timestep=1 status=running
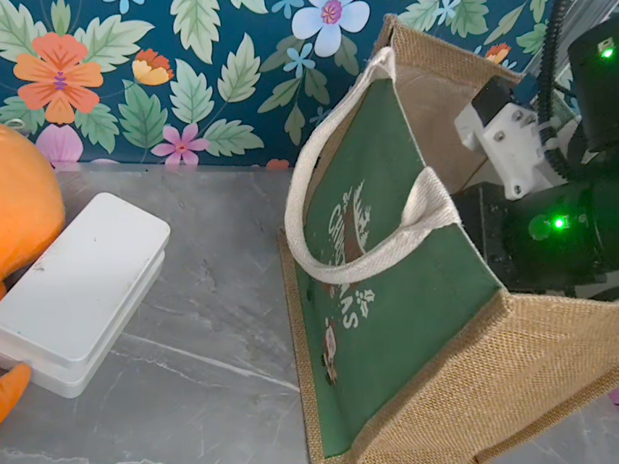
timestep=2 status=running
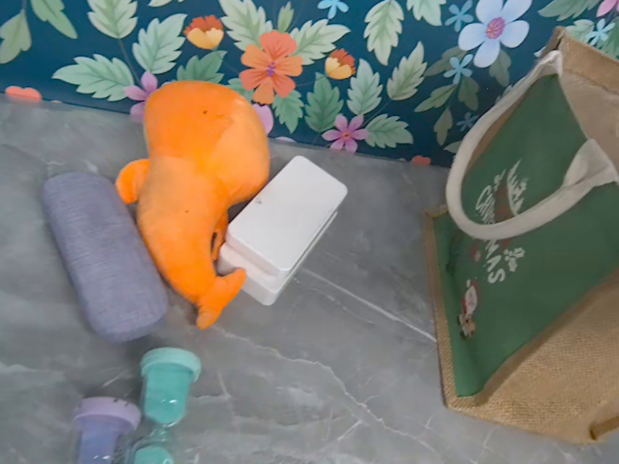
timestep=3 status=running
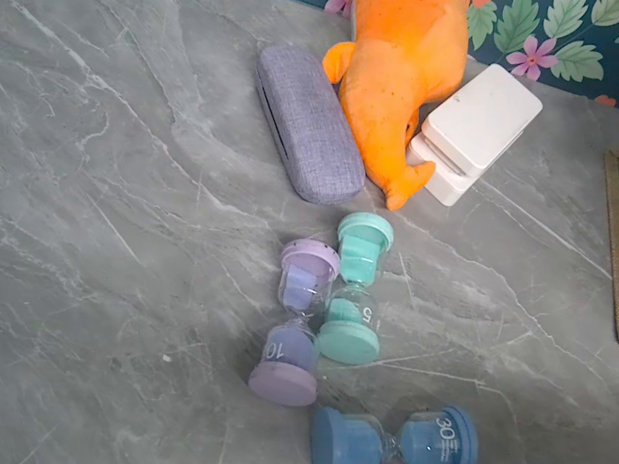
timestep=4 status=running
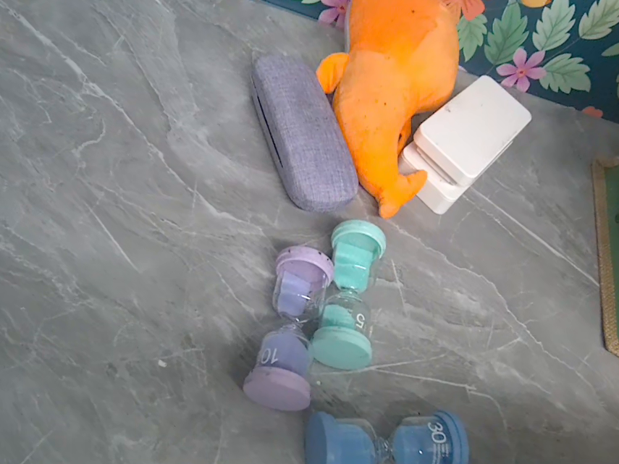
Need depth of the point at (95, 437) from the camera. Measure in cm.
28.2
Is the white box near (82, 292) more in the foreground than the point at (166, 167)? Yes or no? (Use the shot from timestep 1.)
yes
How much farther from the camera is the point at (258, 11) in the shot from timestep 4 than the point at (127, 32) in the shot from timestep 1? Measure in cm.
9.7
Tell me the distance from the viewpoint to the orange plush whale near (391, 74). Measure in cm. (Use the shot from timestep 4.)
43.8
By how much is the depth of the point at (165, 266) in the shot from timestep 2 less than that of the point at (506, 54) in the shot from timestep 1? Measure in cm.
22.8
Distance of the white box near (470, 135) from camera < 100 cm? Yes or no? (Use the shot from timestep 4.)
yes
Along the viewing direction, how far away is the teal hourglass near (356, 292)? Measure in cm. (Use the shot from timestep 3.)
37.6
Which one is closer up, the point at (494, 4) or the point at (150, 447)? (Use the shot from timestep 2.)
point at (150, 447)
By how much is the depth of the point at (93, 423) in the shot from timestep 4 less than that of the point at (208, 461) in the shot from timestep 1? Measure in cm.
7.3
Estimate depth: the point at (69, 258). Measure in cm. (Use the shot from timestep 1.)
35.8
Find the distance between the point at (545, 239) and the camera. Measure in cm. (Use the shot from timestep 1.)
27.9
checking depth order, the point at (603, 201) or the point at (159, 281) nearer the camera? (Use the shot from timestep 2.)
point at (603, 201)
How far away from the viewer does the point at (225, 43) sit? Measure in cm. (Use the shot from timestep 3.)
48.1
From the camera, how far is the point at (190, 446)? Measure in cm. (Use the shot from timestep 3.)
28.8
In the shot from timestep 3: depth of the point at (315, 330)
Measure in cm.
34.8
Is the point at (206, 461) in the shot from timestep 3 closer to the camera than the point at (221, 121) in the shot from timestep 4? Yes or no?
yes
